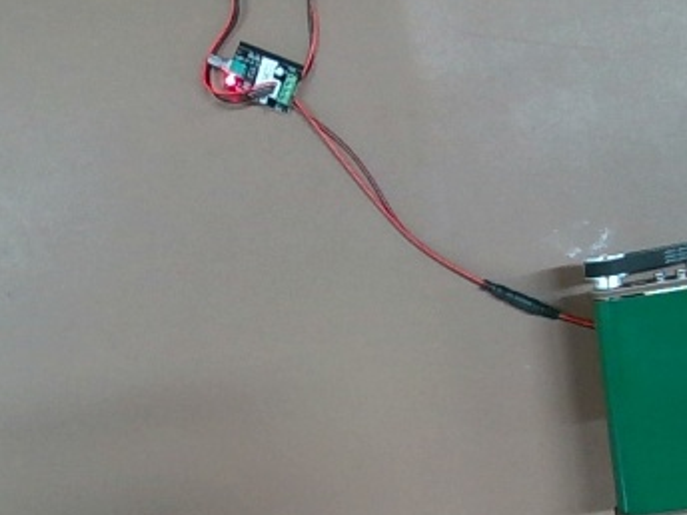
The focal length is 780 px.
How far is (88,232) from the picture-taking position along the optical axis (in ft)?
1.91

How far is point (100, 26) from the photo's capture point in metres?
0.57

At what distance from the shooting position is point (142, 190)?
579 mm

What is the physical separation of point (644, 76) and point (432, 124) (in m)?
0.15

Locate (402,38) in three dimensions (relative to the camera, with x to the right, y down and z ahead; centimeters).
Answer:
(4.2, -15.3, 56.6)

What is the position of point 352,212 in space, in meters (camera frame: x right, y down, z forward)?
(0.006, -0.032, 0.573)

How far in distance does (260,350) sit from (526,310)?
0.655ft

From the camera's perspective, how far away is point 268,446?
0.58 metres

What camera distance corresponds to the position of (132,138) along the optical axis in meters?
0.58

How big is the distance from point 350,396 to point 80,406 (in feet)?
0.69

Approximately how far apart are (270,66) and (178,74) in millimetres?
69

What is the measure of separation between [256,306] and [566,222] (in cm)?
23.5

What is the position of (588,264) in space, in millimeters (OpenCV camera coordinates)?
(160, 5, 508)

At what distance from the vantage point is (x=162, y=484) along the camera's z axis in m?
0.59

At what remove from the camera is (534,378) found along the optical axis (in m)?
0.57

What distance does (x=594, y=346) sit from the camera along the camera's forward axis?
56.9 cm

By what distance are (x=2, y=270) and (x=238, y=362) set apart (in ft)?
0.63

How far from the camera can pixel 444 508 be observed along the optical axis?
1.902 ft
